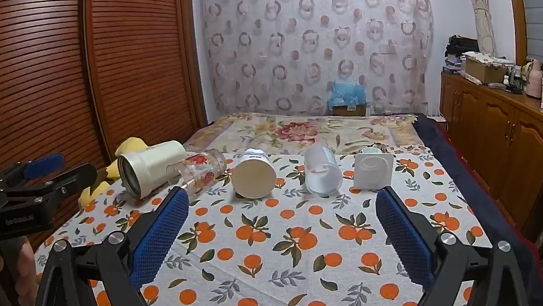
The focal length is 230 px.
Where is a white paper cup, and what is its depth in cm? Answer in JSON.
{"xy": [253, 178], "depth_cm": 35.5}
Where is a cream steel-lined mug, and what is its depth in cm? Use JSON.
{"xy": [152, 170], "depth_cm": 36.7}
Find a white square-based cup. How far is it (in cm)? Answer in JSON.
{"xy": [372, 170], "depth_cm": 34.5}
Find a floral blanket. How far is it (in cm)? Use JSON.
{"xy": [302, 134], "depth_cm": 133.5}
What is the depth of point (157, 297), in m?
0.18
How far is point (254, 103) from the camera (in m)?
2.43
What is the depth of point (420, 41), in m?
1.80
